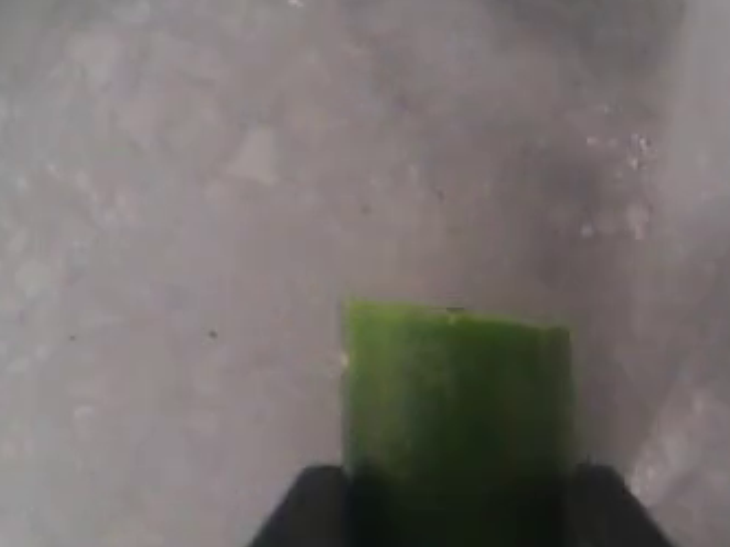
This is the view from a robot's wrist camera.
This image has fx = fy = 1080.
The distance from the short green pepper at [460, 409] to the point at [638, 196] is 5.7cm.
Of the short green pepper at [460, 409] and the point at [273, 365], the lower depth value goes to the short green pepper at [460, 409].
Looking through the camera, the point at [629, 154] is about 15.6cm away.
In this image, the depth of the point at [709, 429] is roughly 14.7cm.
